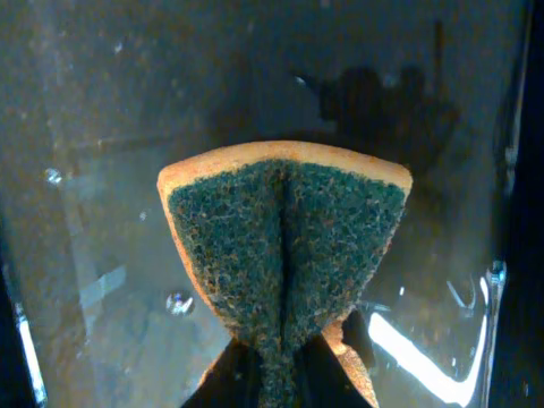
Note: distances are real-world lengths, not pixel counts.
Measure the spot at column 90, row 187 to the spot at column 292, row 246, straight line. Approx. 8 cm.
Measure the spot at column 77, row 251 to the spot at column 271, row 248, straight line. Approx. 9 cm.
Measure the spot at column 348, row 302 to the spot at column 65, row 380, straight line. Approx. 14 cm.
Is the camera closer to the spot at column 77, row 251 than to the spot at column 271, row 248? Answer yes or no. No.
